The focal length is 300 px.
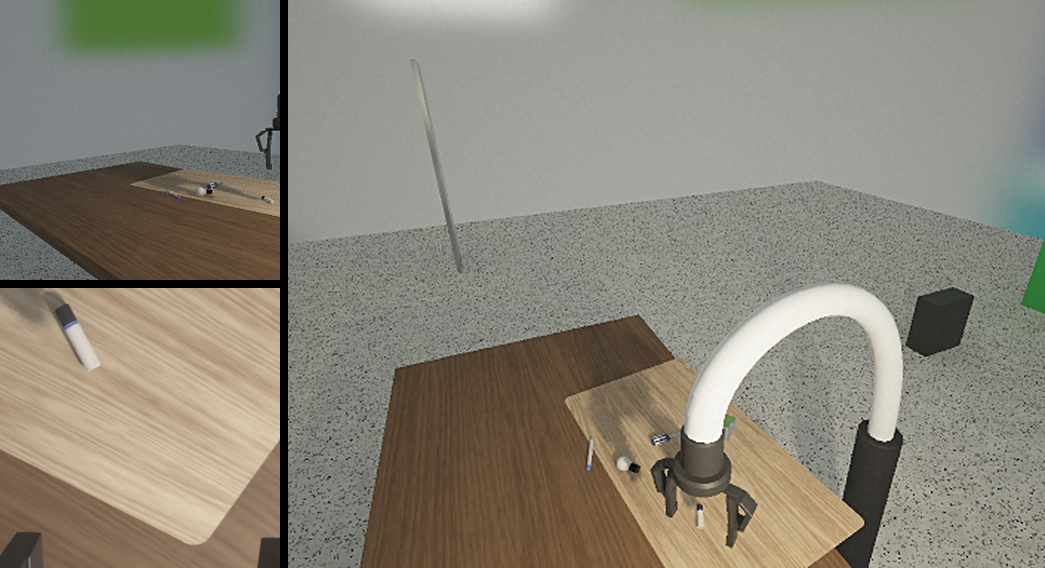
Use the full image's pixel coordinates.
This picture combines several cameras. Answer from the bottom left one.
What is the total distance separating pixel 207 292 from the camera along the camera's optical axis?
203 mm

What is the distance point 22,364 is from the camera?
20.8 cm

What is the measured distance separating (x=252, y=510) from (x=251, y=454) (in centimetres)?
4.7

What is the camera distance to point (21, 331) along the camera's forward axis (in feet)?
0.663

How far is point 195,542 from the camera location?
0.250 metres

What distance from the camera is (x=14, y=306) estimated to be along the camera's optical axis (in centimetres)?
19.8

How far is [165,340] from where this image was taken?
0.209 m

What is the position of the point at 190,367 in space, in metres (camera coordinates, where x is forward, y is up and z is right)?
(0.214, 0.042, 0.035)

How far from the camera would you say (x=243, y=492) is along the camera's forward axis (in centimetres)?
24.1

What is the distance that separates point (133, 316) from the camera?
20.4 cm

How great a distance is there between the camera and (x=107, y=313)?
7.98 inches

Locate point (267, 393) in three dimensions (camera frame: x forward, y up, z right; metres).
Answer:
(0.222, 0.025, 0.090)

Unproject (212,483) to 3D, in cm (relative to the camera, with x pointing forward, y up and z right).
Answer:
(23.7, -4.3, 5.6)
